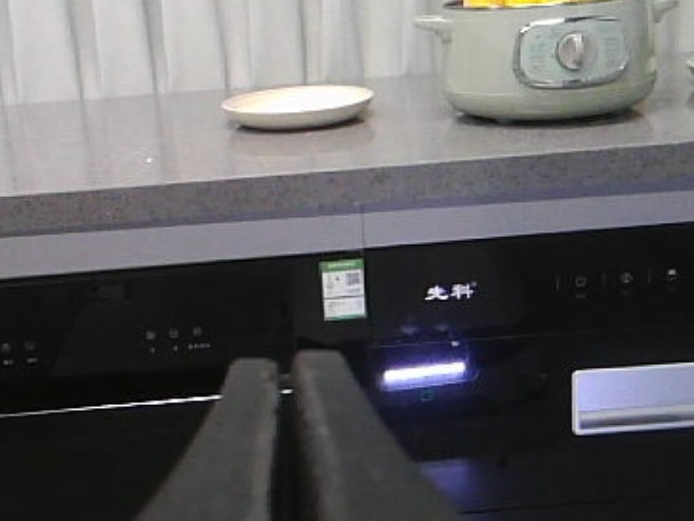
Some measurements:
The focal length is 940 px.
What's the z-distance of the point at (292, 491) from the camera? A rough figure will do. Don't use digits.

eleven centimetres

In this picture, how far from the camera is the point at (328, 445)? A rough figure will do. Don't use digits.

nine centimetres

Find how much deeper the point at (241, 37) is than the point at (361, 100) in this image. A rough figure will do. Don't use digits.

thirty centimetres

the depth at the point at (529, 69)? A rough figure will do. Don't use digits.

one hundred one centimetres

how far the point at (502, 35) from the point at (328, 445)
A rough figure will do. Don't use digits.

ninety-eight centimetres

